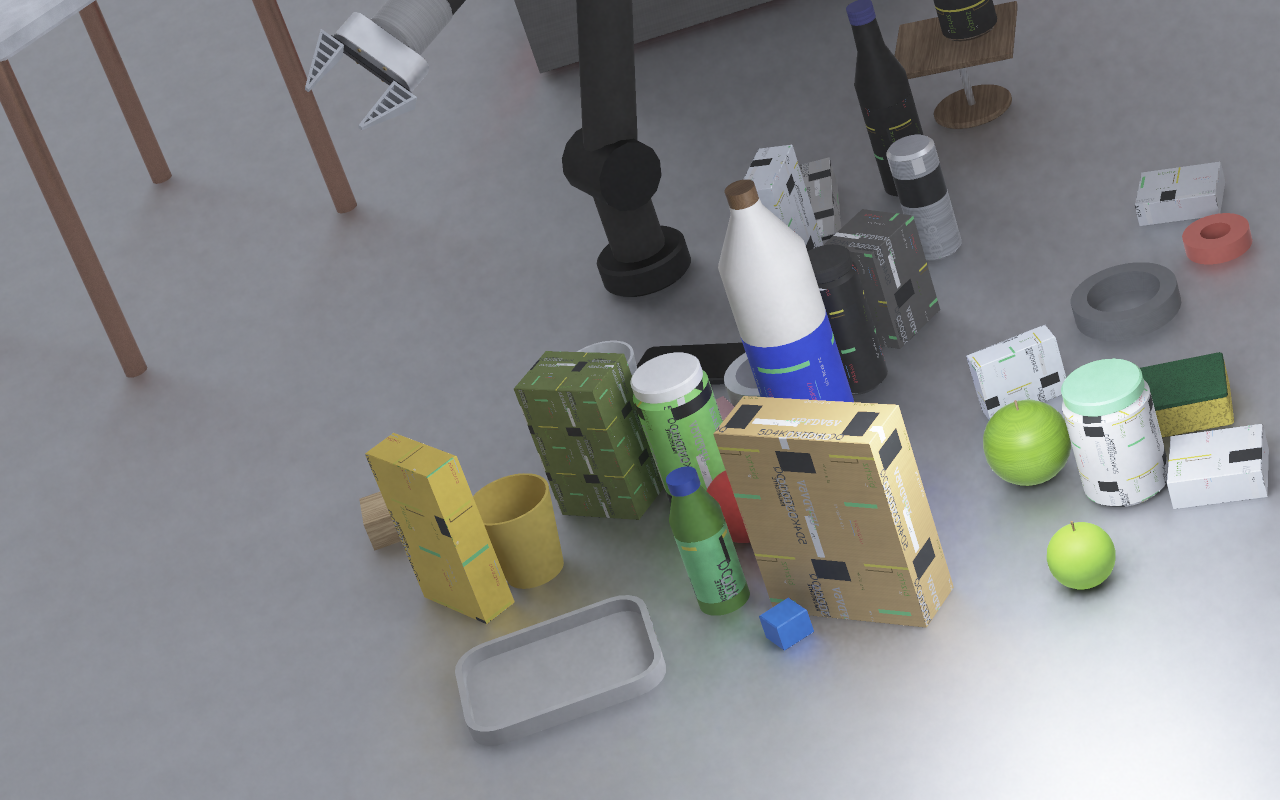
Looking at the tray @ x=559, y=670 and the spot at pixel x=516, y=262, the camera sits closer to the tray @ x=559, y=670.
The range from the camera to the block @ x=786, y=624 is 2.8 m.
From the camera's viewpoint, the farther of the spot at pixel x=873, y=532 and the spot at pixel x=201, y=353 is the spot at pixel x=201, y=353.
